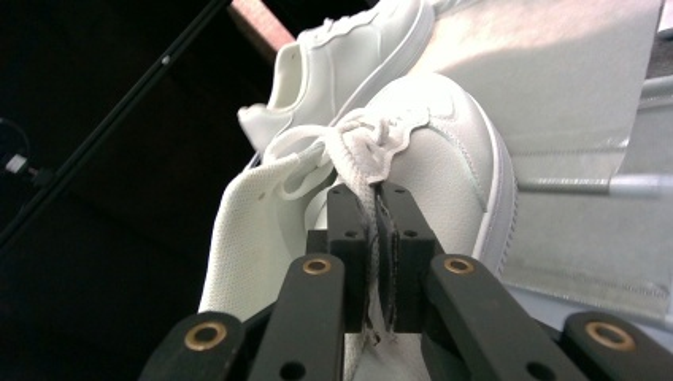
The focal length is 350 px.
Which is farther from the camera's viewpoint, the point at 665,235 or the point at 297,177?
the point at 665,235

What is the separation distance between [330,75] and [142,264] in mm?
1178

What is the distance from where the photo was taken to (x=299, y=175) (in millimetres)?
156

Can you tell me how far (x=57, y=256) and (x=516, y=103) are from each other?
4.247 ft

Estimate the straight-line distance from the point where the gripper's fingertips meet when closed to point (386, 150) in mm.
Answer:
53

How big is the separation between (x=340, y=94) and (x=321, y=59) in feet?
0.117

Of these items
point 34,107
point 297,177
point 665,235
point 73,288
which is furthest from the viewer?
point 73,288

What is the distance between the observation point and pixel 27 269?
3.291 feet

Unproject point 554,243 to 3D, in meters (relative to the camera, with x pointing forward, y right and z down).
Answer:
(0.346, 0.221, 0.054)

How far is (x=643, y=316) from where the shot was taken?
26.8 cm

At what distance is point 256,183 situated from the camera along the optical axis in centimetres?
13.5

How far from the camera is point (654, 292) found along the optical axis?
0.275 meters

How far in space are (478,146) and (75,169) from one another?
1.207 m

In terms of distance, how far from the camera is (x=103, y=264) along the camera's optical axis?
113.2cm

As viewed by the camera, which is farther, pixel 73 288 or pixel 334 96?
pixel 73 288

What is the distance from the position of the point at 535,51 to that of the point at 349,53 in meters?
0.155

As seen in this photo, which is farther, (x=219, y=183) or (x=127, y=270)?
(x=219, y=183)

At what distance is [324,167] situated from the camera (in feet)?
0.526

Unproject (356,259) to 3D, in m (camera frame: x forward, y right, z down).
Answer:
(0.082, 0.005, 0.017)

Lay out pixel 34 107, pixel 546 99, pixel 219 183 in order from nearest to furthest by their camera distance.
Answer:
pixel 546 99 → pixel 34 107 → pixel 219 183

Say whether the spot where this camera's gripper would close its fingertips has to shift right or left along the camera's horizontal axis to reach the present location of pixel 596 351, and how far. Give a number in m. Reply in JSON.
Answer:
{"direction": "right", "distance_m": 0.030}

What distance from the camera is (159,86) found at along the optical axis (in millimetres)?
1185

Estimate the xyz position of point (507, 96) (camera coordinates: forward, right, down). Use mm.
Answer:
(252, 126, -69)

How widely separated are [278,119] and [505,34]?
0.211 m

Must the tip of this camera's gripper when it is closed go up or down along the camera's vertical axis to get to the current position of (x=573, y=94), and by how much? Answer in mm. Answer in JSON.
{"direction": "up", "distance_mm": 66}

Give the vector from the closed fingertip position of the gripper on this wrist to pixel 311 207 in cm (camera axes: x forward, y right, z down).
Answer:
(4.8, -2.0, 0.1)

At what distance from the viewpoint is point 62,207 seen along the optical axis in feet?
3.443
